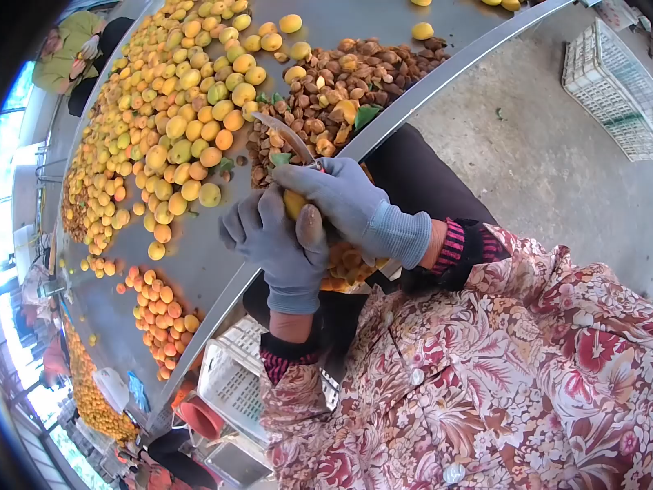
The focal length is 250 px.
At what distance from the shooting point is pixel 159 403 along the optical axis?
0.646m

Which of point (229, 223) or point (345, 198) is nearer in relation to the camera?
point (345, 198)

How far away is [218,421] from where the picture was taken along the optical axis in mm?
784

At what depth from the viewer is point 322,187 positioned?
18.6 centimetres

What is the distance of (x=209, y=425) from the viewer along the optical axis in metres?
0.864

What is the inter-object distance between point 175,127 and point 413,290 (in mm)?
474

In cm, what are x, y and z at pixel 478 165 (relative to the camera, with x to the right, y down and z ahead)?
(44.8, -24.9, 63.2)

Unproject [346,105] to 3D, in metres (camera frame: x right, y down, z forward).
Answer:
(0.022, -0.191, 0.305)

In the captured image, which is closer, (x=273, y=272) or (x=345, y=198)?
(x=345, y=198)

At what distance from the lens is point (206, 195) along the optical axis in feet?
1.311

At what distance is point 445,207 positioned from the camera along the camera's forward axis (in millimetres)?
326

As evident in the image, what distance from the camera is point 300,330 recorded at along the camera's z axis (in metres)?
0.265

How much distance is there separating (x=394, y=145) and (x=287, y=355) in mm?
311

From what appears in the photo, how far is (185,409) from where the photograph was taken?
79.9 cm

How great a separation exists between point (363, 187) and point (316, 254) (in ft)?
0.228

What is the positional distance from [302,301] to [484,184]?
0.669 meters

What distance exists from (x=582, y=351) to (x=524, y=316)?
0.048m

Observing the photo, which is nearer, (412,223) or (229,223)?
(412,223)

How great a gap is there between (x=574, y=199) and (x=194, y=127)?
1091 mm

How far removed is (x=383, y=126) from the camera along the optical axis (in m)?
0.291

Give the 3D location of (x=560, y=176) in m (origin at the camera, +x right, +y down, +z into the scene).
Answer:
(0.760, -0.250, 0.539)
